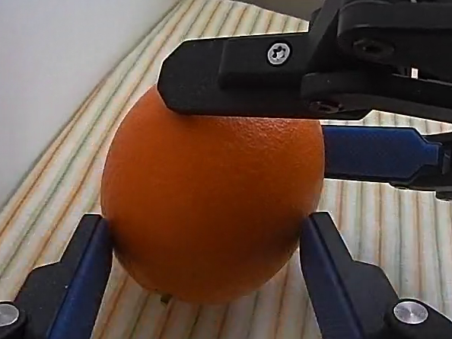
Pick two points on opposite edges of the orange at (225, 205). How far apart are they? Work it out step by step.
Physical span ≈ 5.4 cm
Opposite edges: (100, 177), (301, 223)
Apparent span = √((301 - 100)² + (223 - 177)²) = 206 px
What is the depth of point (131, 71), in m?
0.237
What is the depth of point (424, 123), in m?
0.229
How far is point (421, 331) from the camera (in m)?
0.067
